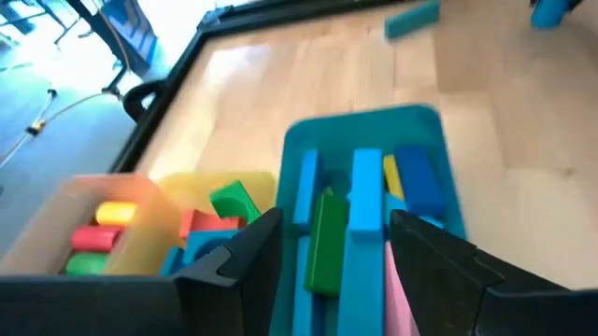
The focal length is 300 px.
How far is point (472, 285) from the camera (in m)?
0.06
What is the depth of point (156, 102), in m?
0.46
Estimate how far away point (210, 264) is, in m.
0.07
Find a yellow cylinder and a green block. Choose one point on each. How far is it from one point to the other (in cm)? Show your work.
Yellow cylinder: pixel (115, 213), depth: about 32.3 cm
Green block: pixel (331, 213), depth: about 24.2 cm
Gap across the image: about 22.4 cm
Depth gap = 32.3 - 24.2 = 8.1 cm
Distance = sqrt(gap across the image^2 + depth gap^2) = sqrt(22.4^2 + 8.1^2) = 23.8 cm
